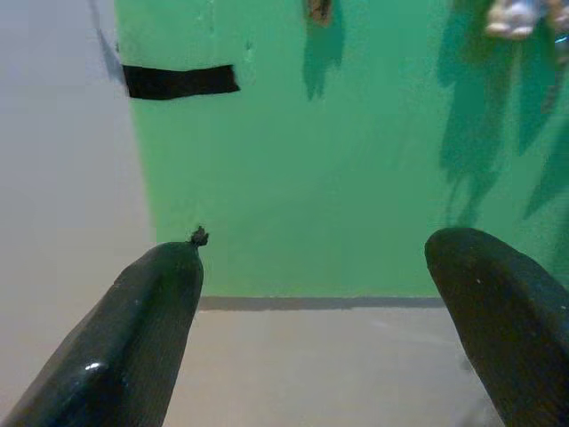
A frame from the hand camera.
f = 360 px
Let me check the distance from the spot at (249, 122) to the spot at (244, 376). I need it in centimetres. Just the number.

29.4

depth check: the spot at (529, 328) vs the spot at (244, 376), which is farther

spot at (244, 376)

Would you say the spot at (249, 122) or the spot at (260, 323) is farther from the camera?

spot at (260, 323)

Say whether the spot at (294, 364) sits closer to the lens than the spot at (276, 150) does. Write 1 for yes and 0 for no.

0

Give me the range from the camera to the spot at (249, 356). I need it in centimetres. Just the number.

37.2

